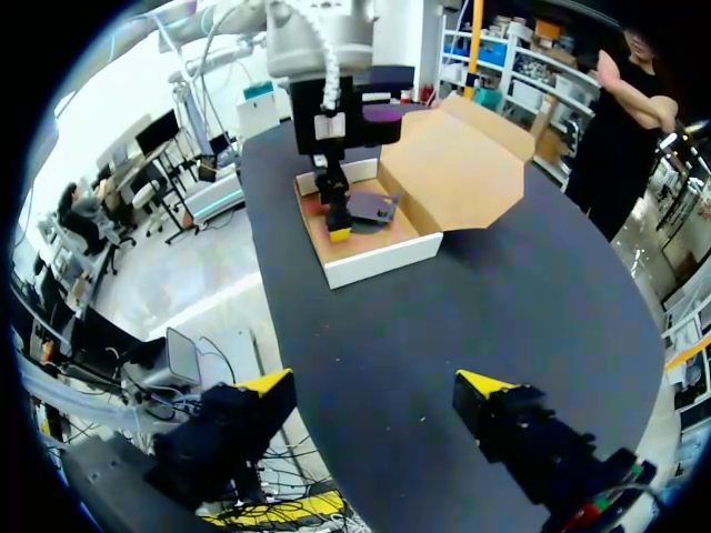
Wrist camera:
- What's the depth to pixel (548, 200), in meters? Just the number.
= 0.392
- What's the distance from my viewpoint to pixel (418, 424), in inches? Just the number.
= 7.5
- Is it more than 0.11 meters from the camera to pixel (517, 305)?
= Yes
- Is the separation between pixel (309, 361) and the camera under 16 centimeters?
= No
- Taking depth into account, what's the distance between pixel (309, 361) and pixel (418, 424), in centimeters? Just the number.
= 12.7
